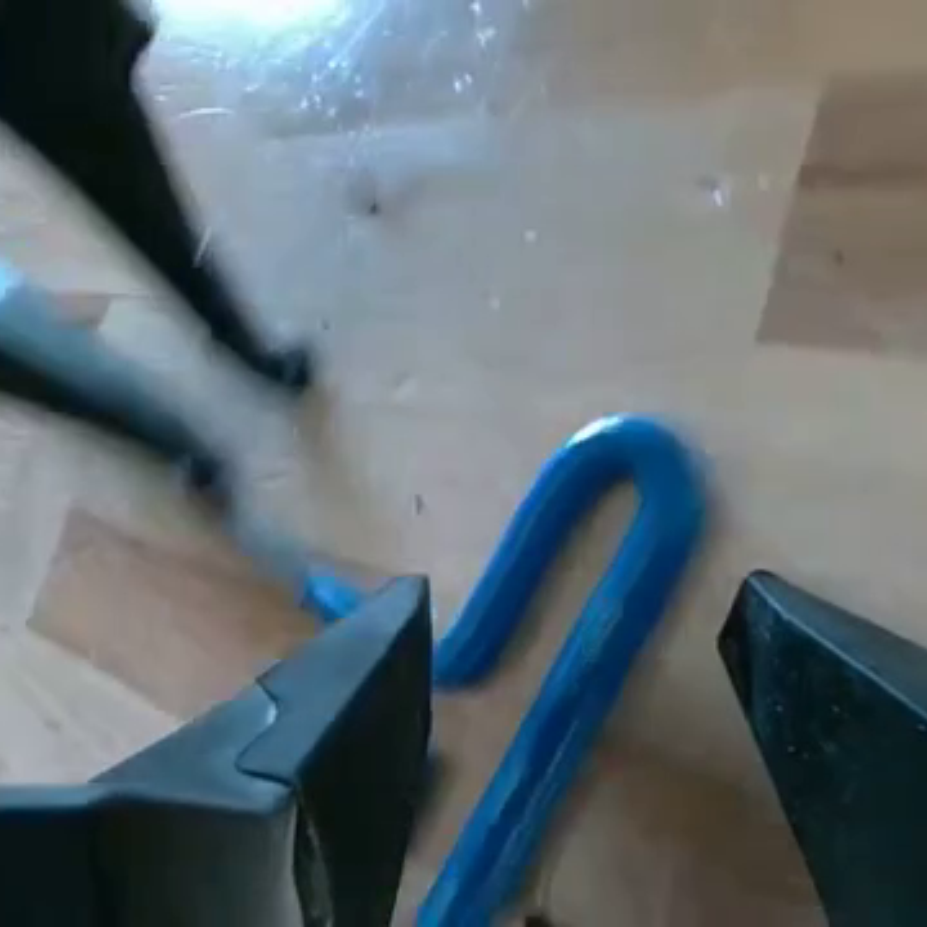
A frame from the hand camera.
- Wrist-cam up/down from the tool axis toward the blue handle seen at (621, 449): Up.
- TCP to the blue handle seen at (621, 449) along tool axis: 0.032 m.
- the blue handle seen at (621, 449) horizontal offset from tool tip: Right: 0.007 m.
